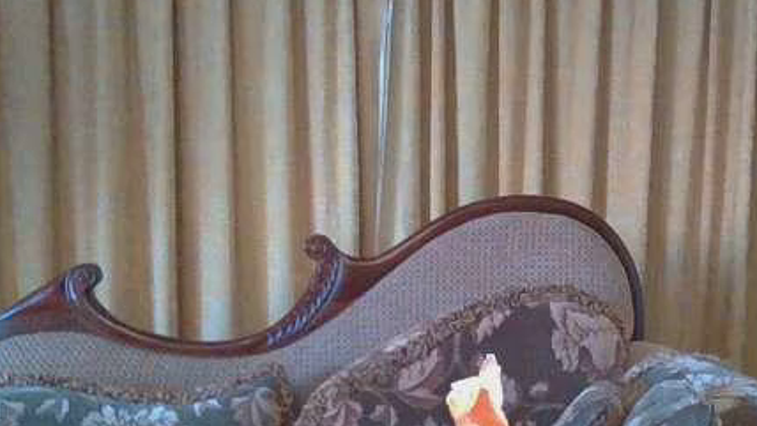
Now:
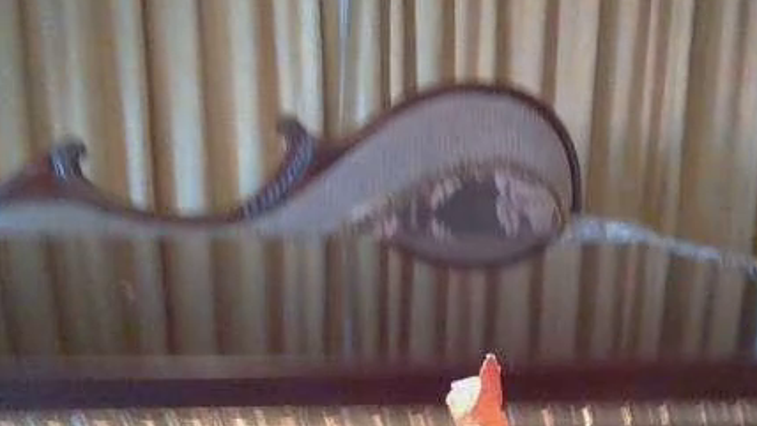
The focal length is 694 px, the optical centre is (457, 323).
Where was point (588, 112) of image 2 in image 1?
[643, 226]
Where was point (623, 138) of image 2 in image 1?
[681, 253]
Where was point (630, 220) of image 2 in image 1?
[693, 343]
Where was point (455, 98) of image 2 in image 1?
[501, 214]
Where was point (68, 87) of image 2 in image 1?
[94, 206]
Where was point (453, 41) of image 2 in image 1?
[497, 153]
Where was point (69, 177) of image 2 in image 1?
[81, 302]
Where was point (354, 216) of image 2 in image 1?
[389, 348]
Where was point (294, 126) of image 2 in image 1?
[325, 246]
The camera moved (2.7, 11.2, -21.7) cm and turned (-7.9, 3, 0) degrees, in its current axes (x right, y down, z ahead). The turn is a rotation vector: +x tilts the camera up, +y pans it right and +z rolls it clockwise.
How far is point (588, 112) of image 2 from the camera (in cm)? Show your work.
Match in image 1: (643, 226)
Lens distortion: small
With the camera's turn undone = (643, 226) rotated by (7.9, -3, 0) degrees = (609, 128)
Shift in x = 609 - 588 = 21 px
Pixels from centre = 609 - 457 = 152 px
Depth = (focal length * move right - pixels from centre * move ahead) / shift = (694 * 2.7 - 152 * (-21.7)) / 21 = (1873.8 - (-3298.4)) / 21 = 5172.2 / 21 = 246.3 cm
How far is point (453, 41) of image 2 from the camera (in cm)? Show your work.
Match in image 1: (497, 153)
Lens distortion: small
With the camera's turn undone = (497, 153) rotated by (7.9, -3, 0) degrees = (462, 48)
Shift in x = 462 - 453 = 9 px, too small to triangulate
Depth ≈ 236.1 cm
